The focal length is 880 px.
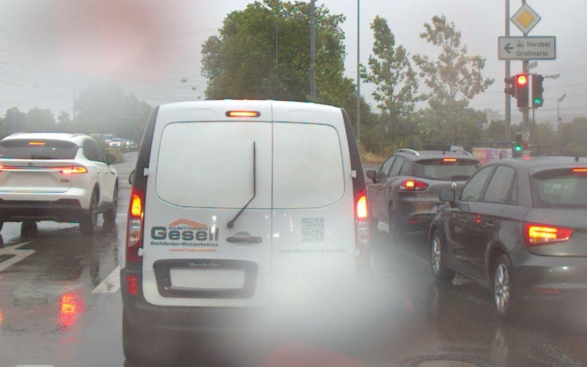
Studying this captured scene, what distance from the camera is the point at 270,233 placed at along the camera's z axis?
576 cm

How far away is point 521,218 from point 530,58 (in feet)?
54.2

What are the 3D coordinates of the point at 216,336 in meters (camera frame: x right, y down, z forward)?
(-0.49, 0.93, 5.67)

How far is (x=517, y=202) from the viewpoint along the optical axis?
24.9 feet

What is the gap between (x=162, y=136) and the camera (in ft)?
19.0

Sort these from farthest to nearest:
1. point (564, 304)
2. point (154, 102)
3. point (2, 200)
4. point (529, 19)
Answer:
1. point (529, 19)
2. point (2, 200)
3. point (564, 304)
4. point (154, 102)

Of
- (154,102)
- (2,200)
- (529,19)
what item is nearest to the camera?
(154,102)

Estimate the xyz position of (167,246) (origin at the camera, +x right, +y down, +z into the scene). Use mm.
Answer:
(-823, 390, 5748)

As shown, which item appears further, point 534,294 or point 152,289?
point 534,294

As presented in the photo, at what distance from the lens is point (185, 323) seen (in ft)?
18.6

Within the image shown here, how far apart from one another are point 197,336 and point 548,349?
3.26 m

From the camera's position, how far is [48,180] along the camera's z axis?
14.0 metres

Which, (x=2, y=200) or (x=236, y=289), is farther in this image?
(x=2, y=200)

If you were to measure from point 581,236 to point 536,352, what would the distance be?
3.24 feet

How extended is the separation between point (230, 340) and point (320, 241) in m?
0.84

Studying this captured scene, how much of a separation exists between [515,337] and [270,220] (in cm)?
271

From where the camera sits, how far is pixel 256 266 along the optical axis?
576cm

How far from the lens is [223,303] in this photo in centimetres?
574

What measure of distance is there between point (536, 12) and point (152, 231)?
19.5m

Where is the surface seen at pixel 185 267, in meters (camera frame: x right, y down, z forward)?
(-0.70, 0.52, 5.74)

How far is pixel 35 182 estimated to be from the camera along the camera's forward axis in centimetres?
1400

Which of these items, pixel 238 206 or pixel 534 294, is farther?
pixel 534 294

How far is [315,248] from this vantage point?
228 inches
